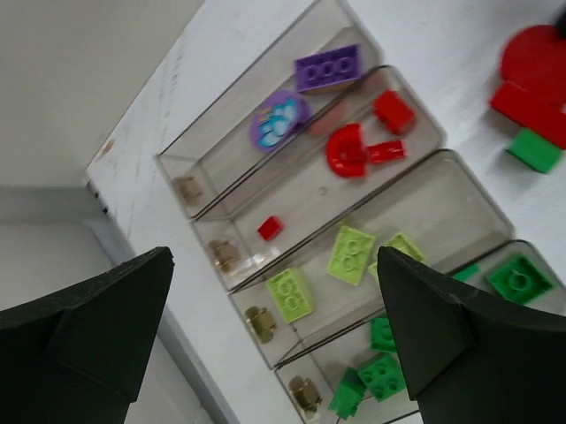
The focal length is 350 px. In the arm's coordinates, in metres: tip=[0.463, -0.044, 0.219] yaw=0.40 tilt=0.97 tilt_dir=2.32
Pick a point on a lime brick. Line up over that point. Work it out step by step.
Lime brick: at (287, 287)
Spot straight below the gripper: (368, 234)
Offset right in the picture ≈ -0.083 m
Offset up in the picture ≈ -0.055 m
Picture right, in the arm's axes = (cos(yaw), sin(yaw)) = (cos(0.40), sin(0.40)) = (0.921, 0.389)
Picture up, in the arm's axes = (-sin(yaw), cos(yaw)) = (-0.389, 0.921)
Move = offset right × picture right + offset up × picture up = -0.083 × (0.921, 0.389) + (-0.055) × (-0.389, 0.921) = (-0.055, -0.083) m
Goal = tip + move = (0.463, -0.044) + (-0.055, -0.083) = (0.408, -0.127) m
Distance to move = √((-0.055)² + (-0.083)²) = 0.100 m
Lined up before moving (within 0.02 m)? 0.100 ≥ 0.02, so no
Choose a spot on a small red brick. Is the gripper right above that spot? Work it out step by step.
Small red brick: at (392, 110)
Spot straight below the gripper: (368, 234)
Offset right in the picture ≈ 0.024 m
Offset up in the picture ≈ 0.103 m
Picture right, in the arm's axes = (cos(yaw), sin(yaw)) = (cos(0.40), sin(0.40)) = (0.921, 0.389)
Picture up, in the arm's axes = (-sin(yaw), cos(yaw)) = (-0.389, 0.921)
Move = offset right × picture right + offset up × picture up = 0.024 × (0.921, 0.389) + 0.103 × (-0.389, 0.921) = (-0.018, 0.104) m
Goal = tip + move = (0.463, -0.044) + (-0.018, 0.104) = (0.445, 0.060) m
Distance to move = √((-0.018)² + 0.104²) = 0.106 m
Lined up (within 0.02 m)? 0.106 ≥ 0.02, so no
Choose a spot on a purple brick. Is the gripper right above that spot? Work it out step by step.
Purple brick: at (327, 71)
Spot straight below the gripper: (368, 234)
Offset right in the picture ≈ -0.036 m
Offset up in the picture ≈ 0.152 m
Picture right, in the arm's axes = (cos(yaw), sin(yaw)) = (cos(0.40), sin(0.40)) = (0.921, 0.389)
Picture up, in the arm's axes = (-sin(yaw), cos(yaw)) = (-0.389, 0.921)
Move = offset right × picture right + offset up × picture up = -0.036 × (0.921, 0.389) + 0.152 × (-0.389, 0.921) = (-0.092, 0.126) m
Goal = tip + move = (0.463, -0.044) + (-0.092, 0.126) = (0.371, 0.082) m
Distance to move = √((-0.092)² + 0.126²) = 0.156 m
Lined up (within 0.02 m)? 0.156 ≥ 0.02, so no
